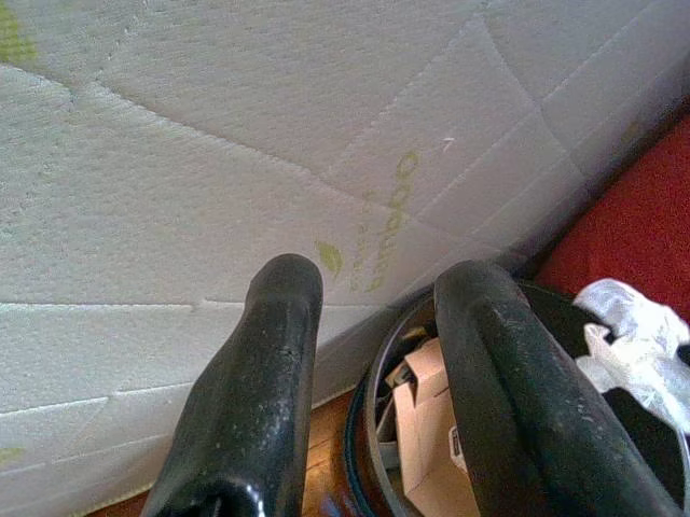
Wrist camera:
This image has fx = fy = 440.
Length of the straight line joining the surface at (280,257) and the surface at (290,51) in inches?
3.2 in

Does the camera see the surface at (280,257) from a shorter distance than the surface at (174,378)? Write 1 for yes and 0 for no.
1

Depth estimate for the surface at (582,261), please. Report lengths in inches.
16.8 in

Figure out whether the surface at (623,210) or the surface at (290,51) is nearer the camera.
the surface at (290,51)

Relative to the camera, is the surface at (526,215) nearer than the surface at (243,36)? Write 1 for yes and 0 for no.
0

